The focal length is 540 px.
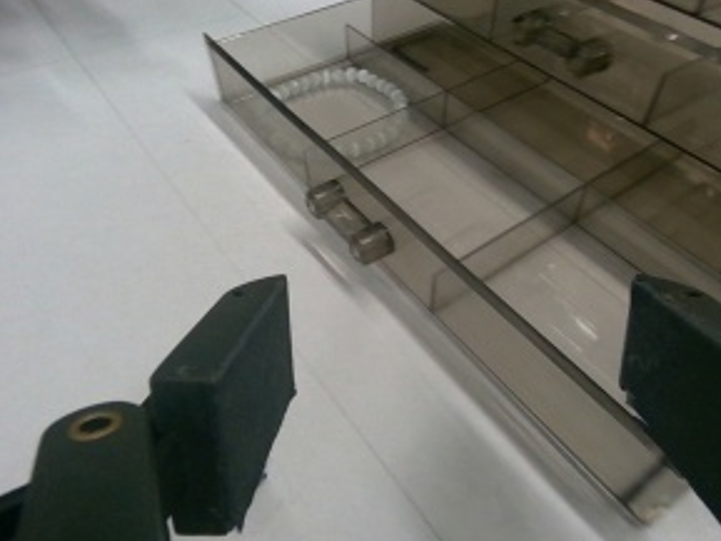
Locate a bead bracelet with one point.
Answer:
(343, 100)

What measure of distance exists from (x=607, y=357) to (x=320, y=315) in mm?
86

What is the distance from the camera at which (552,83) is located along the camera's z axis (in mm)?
190

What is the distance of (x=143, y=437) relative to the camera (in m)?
0.064

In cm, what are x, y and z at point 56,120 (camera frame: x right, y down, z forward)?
(-12.9, -6.4, 24.4)

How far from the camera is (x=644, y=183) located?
0.176 meters

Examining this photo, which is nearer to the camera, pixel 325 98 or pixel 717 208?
pixel 717 208

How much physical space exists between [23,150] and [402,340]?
177 millimetres

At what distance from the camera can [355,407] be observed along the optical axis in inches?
5.74

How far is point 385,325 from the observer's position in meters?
0.163

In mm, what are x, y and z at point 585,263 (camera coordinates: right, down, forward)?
(76, -3, 176)

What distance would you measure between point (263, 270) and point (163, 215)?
1.89 inches

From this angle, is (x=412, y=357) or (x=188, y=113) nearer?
(x=412, y=357)

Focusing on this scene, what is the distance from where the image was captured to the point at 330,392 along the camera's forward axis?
0.149 m

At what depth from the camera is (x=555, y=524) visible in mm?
122

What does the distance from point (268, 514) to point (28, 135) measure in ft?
0.638

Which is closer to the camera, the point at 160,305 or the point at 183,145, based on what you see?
the point at 160,305

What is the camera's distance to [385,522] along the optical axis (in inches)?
4.92
